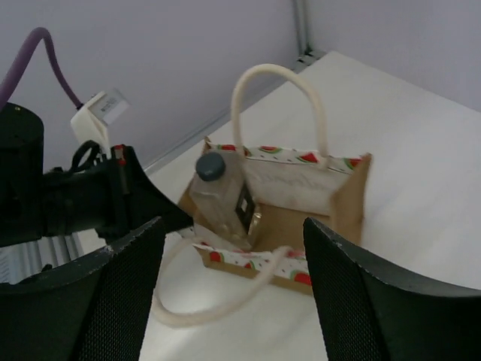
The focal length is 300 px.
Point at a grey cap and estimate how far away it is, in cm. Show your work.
Position in the image: (211, 165)
Edges: (197, 173), (223, 160)
Span in pixels = √((223 - 197)² + (173 - 160)²) = 29 px
Actual span ≈ 3.4 cm
Distance = focal length × actual span / span in pixels = 300 × 3.4 / 29 = 35.2 cm
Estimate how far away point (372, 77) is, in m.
0.616
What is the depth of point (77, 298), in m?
0.069
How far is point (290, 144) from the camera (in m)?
0.570
